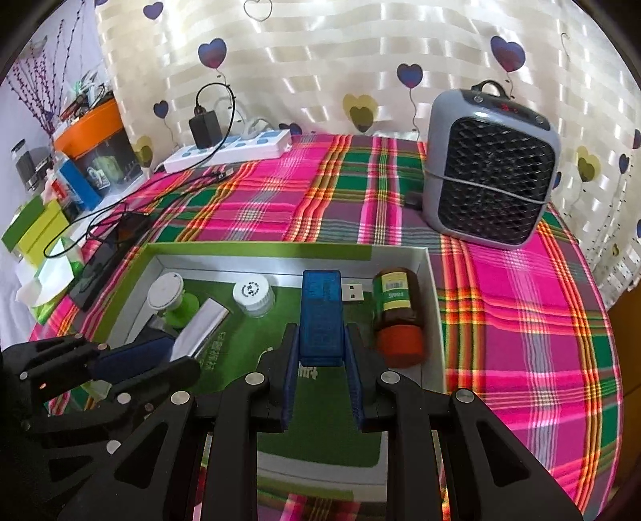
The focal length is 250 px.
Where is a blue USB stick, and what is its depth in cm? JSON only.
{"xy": [321, 346], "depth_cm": 11.3}
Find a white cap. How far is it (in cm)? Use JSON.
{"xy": [252, 293], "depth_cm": 16.2}
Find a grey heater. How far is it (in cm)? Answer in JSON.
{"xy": [492, 152], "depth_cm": 12.9}
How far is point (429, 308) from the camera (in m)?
0.13
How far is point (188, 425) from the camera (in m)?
0.06
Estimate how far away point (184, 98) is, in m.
0.38
